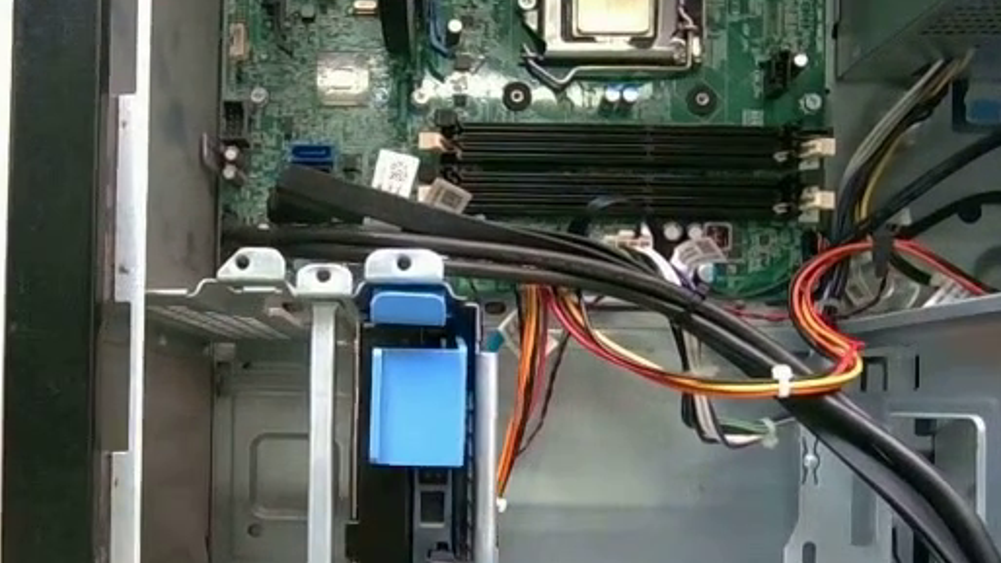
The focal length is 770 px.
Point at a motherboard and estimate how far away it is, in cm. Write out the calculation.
Position in the image: (620, 75)
Opposite edges: (224, 109), (826, 109)
Size in the image = 826 - 224 = 602 px
Actual size ≈ 24.2 cm
Distance = focal length × actual size / size in the image = 770 × 24.2 / 602 = 31.0 cm
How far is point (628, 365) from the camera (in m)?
0.24
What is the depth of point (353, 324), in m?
0.18
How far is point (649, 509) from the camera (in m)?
0.32
